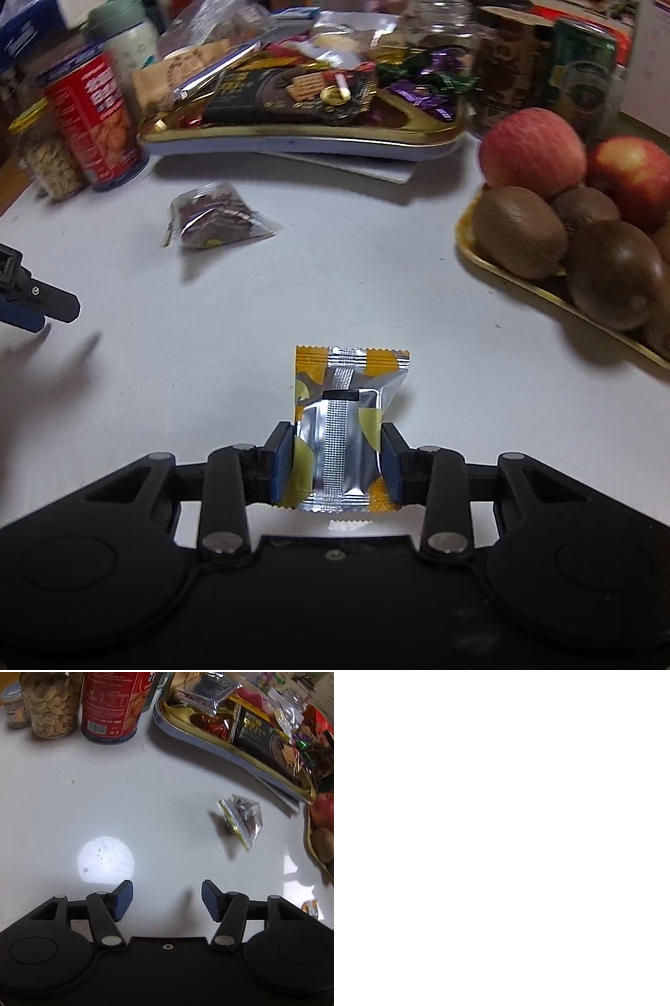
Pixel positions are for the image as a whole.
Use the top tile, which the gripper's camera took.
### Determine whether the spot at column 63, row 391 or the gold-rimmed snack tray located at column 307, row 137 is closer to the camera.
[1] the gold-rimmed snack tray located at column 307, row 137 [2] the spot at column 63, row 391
[2] the spot at column 63, row 391

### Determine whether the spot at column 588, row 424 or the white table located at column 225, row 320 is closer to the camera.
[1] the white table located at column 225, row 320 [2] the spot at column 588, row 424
[2] the spot at column 588, row 424

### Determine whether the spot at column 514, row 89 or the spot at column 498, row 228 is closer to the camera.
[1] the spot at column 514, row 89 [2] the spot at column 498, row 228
[2] the spot at column 498, row 228

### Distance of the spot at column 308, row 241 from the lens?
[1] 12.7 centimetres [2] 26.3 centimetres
[2] 26.3 centimetres

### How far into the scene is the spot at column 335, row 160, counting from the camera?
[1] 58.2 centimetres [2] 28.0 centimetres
[2] 28.0 centimetres

